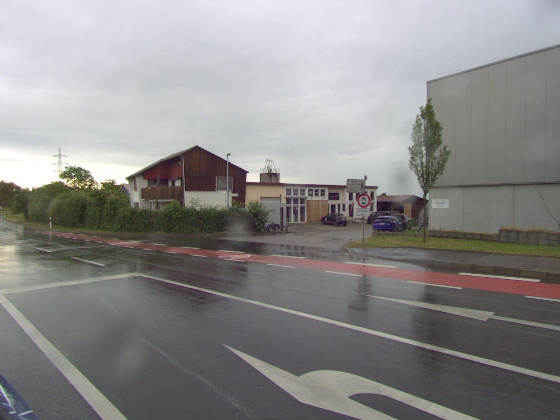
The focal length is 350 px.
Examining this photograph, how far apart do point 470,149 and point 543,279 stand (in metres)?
18.3

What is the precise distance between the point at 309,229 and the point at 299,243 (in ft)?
67.2

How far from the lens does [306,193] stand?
4531 cm

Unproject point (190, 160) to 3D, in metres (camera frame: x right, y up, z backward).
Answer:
(-9.42, 5.07, -36.33)

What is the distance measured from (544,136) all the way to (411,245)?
474 inches

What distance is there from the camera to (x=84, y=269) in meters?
32.3

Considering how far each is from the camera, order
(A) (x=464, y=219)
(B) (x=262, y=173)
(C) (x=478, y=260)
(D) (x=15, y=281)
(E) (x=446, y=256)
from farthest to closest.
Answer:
(B) (x=262, y=173) > (A) (x=464, y=219) > (E) (x=446, y=256) > (C) (x=478, y=260) > (D) (x=15, y=281)

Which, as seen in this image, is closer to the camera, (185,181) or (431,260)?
(431,260)

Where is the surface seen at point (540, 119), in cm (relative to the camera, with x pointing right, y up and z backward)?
(1480, 502, -2014)

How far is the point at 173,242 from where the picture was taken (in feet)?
86.4

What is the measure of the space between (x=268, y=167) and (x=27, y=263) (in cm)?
6329

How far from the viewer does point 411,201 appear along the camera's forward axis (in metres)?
56.1

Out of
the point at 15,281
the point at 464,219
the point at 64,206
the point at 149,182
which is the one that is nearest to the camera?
the point at 15,281

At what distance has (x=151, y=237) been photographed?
2600cm

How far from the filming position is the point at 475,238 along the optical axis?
1791cm

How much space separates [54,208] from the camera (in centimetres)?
3512

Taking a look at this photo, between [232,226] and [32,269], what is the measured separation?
18.3 meters

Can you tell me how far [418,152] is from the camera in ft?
56.4

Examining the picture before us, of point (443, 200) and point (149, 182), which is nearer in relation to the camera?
point (443, 200)

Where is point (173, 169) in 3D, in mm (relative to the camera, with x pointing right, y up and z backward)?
(-12664, 4646, -41274)

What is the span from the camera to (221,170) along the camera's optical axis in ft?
126

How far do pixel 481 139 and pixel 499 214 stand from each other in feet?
15.6

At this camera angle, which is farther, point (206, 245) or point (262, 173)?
point (262, 173)
